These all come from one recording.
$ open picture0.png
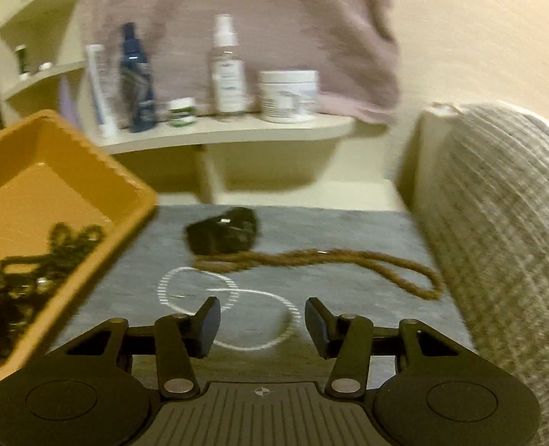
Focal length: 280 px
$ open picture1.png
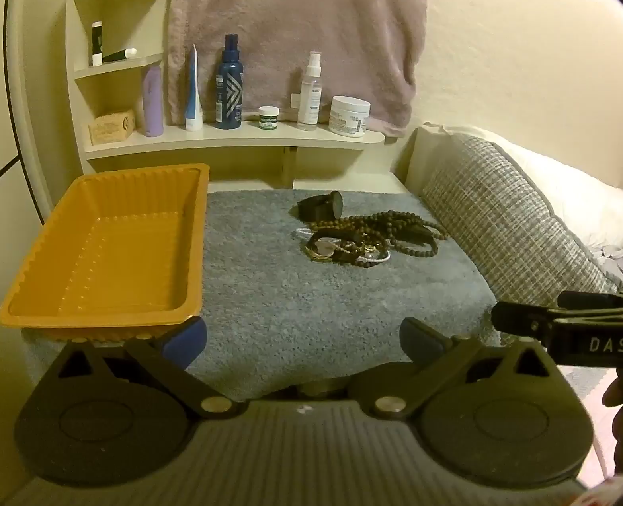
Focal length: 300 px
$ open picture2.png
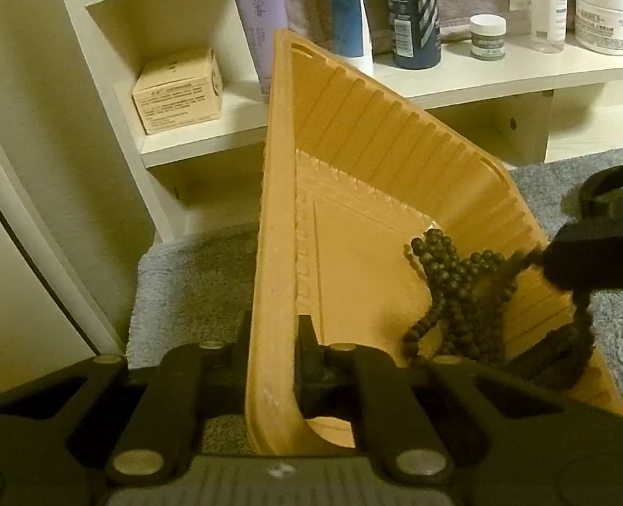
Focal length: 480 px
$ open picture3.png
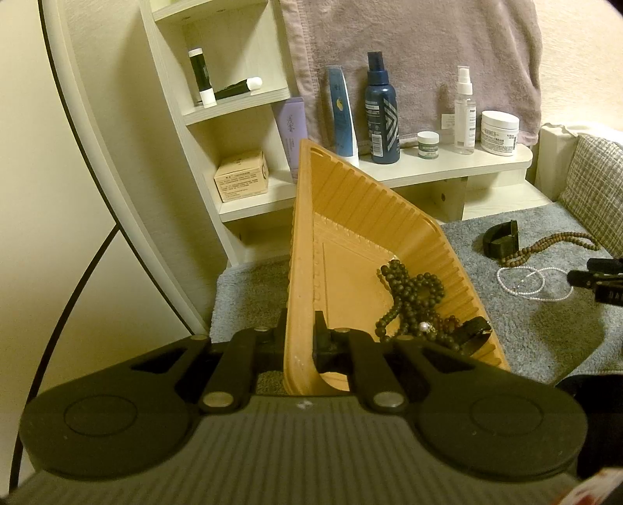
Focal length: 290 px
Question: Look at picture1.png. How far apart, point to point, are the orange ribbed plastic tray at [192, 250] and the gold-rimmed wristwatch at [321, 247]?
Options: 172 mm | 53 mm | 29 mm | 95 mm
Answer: 172 mm

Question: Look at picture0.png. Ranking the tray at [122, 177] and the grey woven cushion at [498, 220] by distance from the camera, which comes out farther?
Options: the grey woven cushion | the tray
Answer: the tray

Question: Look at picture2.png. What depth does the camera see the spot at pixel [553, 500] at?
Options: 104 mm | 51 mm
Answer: 51 mm

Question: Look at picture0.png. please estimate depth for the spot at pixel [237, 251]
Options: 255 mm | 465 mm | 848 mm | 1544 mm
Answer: 255 mm

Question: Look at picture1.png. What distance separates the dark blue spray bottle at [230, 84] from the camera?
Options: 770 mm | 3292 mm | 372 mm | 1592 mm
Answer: 372 mm

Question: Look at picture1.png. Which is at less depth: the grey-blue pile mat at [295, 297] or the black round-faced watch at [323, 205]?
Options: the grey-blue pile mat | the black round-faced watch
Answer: the grey-blue pile mat

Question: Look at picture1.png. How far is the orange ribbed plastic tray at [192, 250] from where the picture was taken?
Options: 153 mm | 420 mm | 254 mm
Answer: 254 mm

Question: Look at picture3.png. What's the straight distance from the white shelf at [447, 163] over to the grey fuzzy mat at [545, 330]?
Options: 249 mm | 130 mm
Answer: 249 mm

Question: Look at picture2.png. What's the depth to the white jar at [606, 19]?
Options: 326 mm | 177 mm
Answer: 326 mm

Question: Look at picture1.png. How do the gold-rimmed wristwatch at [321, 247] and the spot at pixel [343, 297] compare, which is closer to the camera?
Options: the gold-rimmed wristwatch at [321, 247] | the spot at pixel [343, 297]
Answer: the spot at pixel [343, 297]

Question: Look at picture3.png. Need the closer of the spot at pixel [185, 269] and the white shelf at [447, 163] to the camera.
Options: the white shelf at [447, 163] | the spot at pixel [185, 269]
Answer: the white shelf at [447, 163]

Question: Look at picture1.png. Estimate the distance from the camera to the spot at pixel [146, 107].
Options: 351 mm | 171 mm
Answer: 351 mm

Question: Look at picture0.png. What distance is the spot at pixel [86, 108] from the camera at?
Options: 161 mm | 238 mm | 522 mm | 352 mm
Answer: 352 mm

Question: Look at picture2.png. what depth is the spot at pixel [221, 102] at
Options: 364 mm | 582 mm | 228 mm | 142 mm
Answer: 364 mm

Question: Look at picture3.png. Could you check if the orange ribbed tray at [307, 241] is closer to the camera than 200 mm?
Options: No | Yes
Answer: Yes

